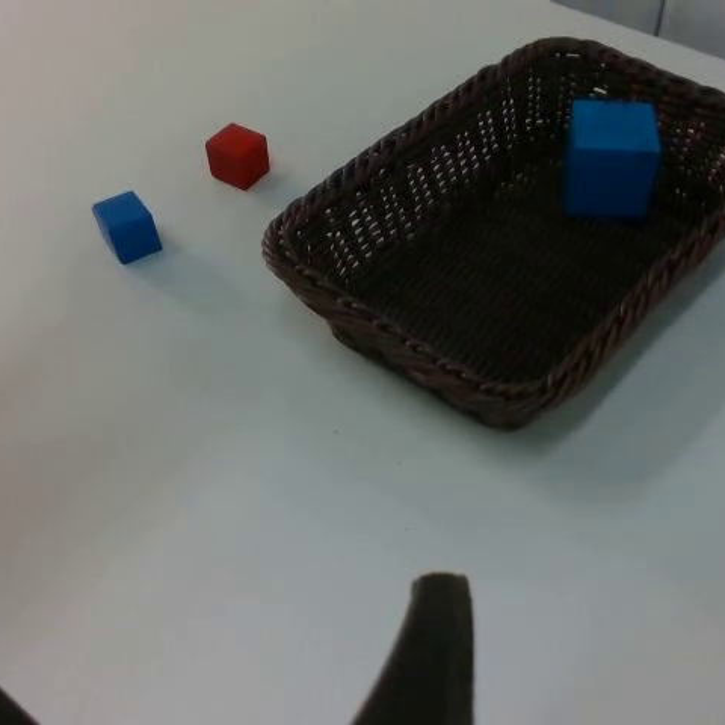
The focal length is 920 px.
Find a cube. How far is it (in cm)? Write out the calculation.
Position in the image: (610, 165)
Opposite edges: (609, 216), (615, 101)
Size in pixels = √((615 − 609)² + (216 − 101)²) = 115 px
Actual size ≈ 6.8 cm
Depth = focal length × actual size / size in pixels = 920 × 6.8 / 115 = 54.4 cm
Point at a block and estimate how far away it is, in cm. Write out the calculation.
Position in the image: (239, 157)
Opposite edges: (208, 143), (267, 168)
Size in pixels = √((267 − 208)² + (168 − 143)²) = 64 px
Actual size ≈ 4.2 cm
Depth = focal length × actual size / size in pixels = 920 × 4.2 / 64 = 60.4 cm
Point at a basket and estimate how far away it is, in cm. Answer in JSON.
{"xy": [440, 257], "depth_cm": 56.7}
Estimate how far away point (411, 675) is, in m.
0.09
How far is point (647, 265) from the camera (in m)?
0.56
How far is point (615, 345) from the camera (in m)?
0.46
